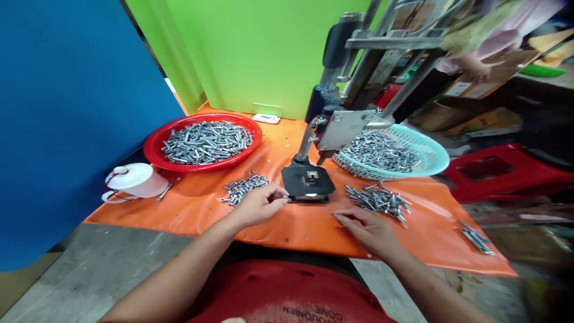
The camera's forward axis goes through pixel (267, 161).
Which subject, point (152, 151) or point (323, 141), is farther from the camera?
point (152, 151)

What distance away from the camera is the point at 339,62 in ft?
0.67

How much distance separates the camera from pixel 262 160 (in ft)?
1.57

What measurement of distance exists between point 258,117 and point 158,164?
47.9 centimetres

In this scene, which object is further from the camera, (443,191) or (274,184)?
(443,191)

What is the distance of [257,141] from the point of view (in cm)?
41.3

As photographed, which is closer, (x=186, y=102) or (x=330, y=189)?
(x=330, y=189)

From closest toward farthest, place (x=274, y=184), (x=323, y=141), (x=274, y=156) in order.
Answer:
(x=323, y=141) < (x=274, y=184) < (x=274, y=156)

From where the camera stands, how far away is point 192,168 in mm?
349

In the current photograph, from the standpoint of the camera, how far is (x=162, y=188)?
0.38 meters

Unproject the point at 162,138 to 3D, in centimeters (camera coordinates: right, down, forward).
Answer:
(-32.6, -9.3, 43.4)

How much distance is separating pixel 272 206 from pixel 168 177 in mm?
374

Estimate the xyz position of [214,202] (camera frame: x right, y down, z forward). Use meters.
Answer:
(-0.138, 0.147, 0.371)

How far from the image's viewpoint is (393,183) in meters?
0.42

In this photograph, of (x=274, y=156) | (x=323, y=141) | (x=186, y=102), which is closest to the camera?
(x=323, y=141)

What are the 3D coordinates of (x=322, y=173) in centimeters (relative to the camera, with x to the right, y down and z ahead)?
(16.1, 4.9, 40.7)

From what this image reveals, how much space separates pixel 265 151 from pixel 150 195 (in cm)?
36.6

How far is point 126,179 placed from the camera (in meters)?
0.31

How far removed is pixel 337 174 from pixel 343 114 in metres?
0.32

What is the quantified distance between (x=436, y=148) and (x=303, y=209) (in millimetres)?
433

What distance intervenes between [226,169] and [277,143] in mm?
230

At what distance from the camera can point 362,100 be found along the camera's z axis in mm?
160

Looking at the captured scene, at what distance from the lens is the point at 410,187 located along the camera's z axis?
1.323 ft
